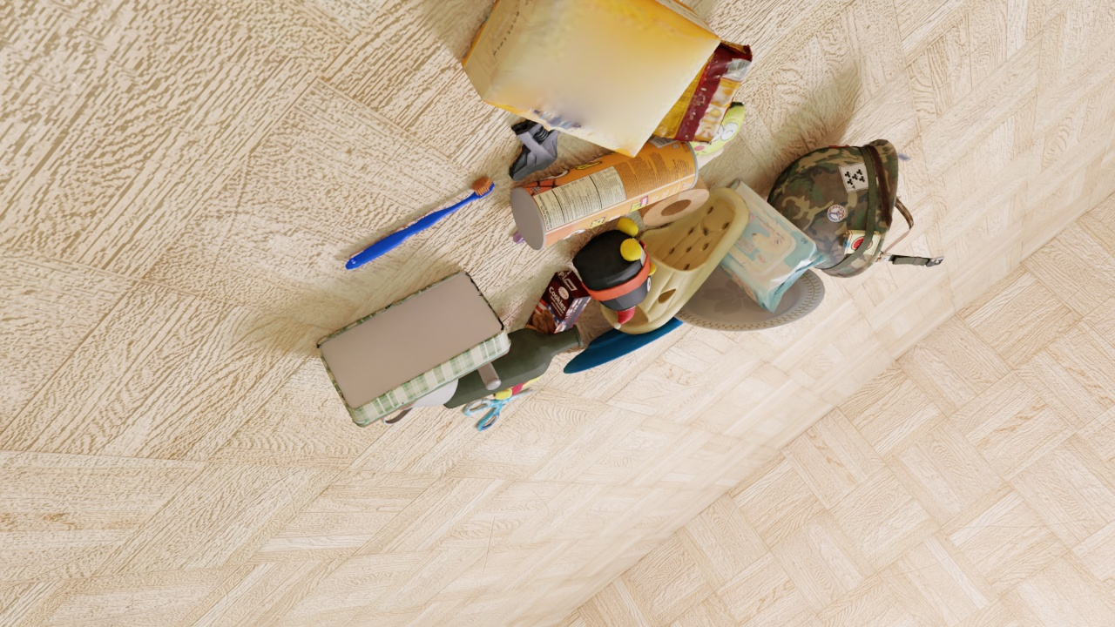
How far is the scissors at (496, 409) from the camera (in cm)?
131.6
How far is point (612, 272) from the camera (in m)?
1.024
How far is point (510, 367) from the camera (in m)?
1.056
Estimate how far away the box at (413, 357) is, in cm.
94.0
